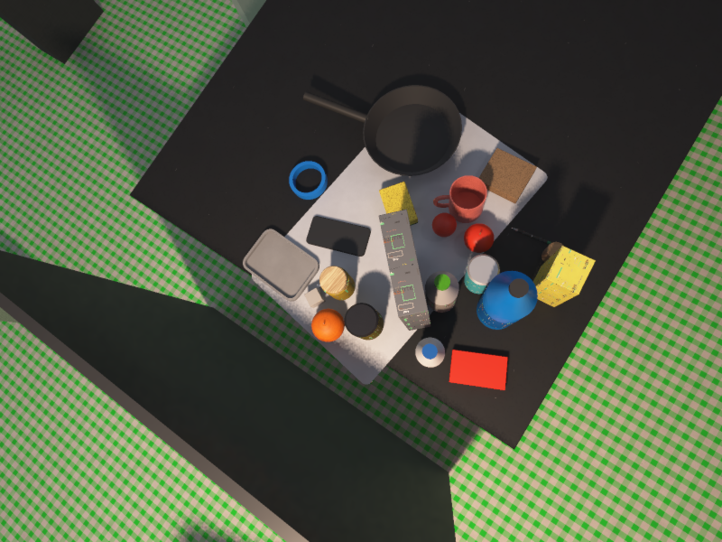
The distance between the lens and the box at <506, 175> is one thousand ninety-two millimetres.
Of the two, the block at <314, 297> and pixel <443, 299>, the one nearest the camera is pixel <443, 299>.
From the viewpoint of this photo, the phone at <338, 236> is one thousand one hundred fifty-one millimetres away.
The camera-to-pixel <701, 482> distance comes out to one thousand six hundred thirty-seven millimetres.
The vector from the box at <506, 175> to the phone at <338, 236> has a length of four hundred twenty-two millimetres.
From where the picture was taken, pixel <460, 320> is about one thousand seventy-four millimetres away.
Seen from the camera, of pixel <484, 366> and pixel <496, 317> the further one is pixel <484, 366>.
